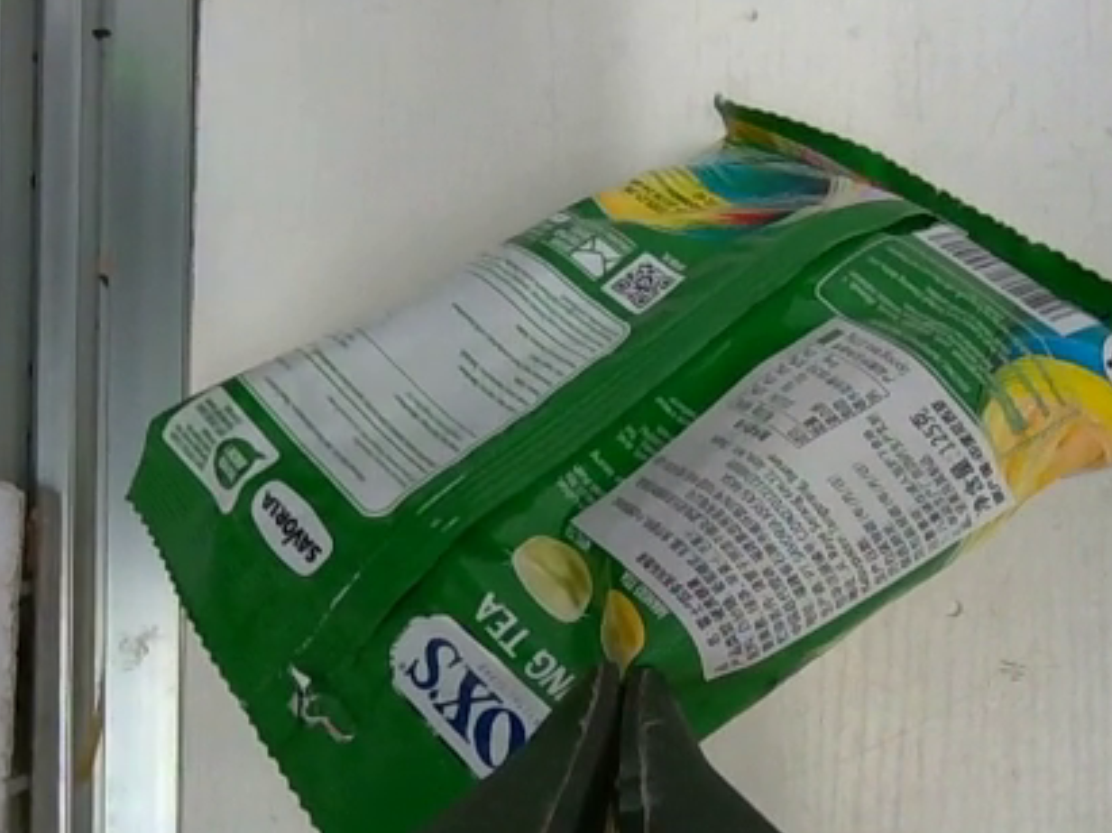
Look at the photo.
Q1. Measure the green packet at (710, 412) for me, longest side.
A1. 16.6 centimeters

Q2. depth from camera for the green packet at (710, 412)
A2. 17.8 centimeters

